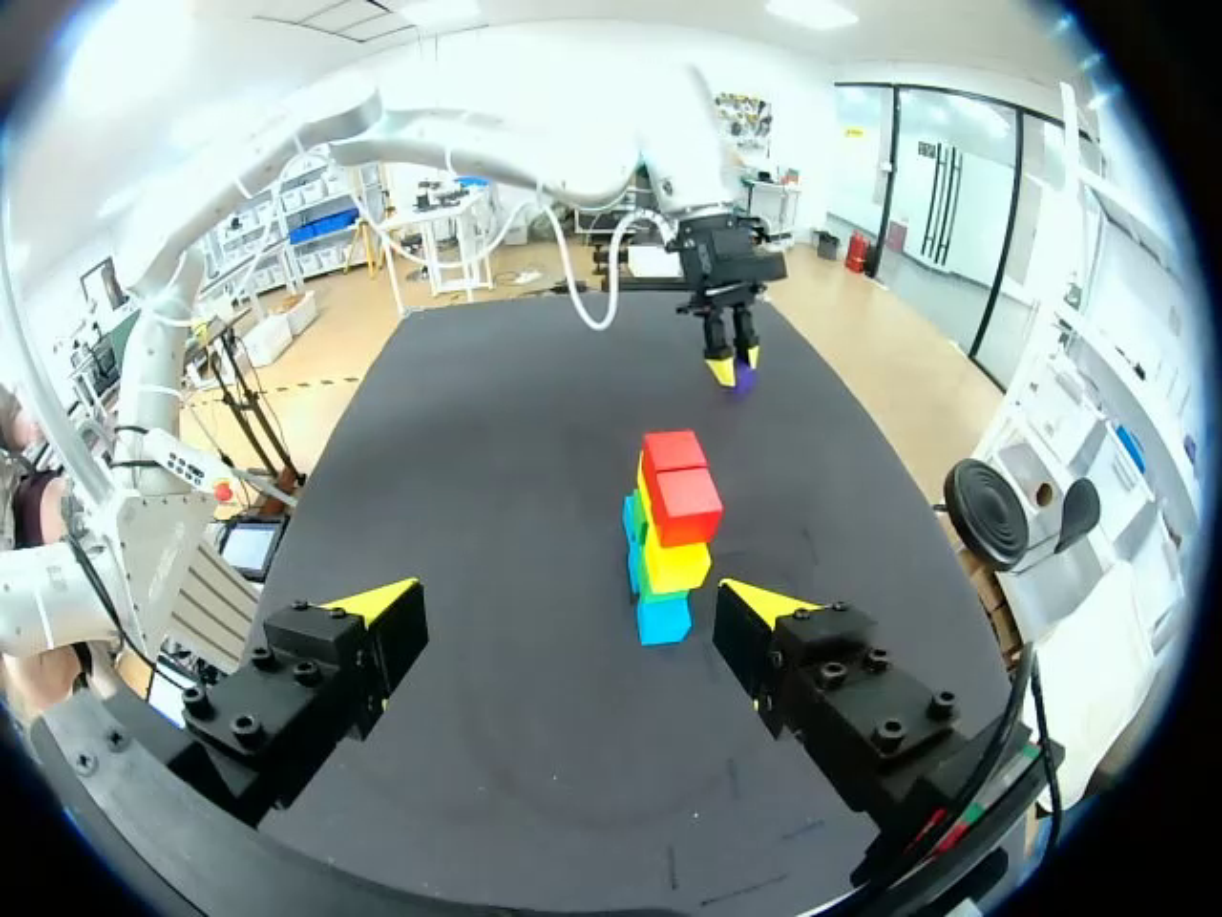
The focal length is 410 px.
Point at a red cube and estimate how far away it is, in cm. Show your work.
Pixel: (684, 497)
Edges: (680, 471), (691, 543)
Size in pixels = √((691 − 680)² + (543 − 471)²) = 73 px
Real size ≈ 3.9 cm
Distance = focal length × real size / size in pixels = 410 × 3.9 / 73 = 21.9 cm
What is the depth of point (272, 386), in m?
1.99
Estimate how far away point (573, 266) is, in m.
3.07
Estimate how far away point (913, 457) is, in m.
1.43
